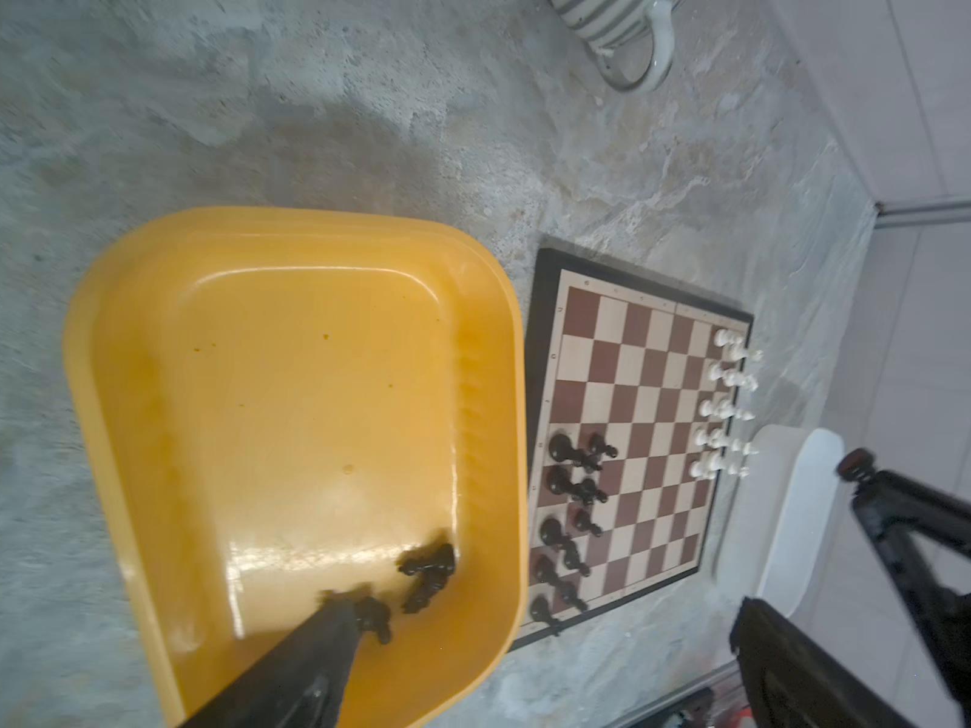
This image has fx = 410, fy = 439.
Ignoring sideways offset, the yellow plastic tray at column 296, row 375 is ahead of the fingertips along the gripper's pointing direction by 0.13 m.
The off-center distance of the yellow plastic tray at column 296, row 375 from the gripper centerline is 0.13 m left.
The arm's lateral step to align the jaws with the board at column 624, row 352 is 0.07 m right.
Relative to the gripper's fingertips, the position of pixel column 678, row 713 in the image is lower.
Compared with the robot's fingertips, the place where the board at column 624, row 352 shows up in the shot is higher.
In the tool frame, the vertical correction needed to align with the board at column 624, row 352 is 0.04 m down.
